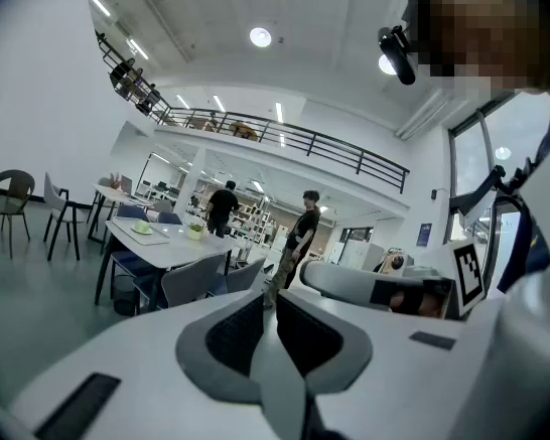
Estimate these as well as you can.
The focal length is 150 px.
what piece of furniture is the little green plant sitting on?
a white table

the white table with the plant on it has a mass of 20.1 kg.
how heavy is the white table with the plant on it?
it has a mass of 20.1 kg.

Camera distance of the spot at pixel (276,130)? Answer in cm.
Roughly 355 centimetres from the viewpoint.

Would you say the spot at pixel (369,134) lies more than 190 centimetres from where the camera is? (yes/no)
Yes

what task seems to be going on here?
it's not clear, but a gripper is being held over a white surface and isn't gripping anything obvious.

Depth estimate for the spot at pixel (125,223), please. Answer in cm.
Close to 78 centimetres.

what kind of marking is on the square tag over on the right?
a black and white blocky pattern

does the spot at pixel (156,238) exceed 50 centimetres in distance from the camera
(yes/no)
Yes

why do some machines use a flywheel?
a flywheel stores spinning energy and helps keep the machine's speed steady.

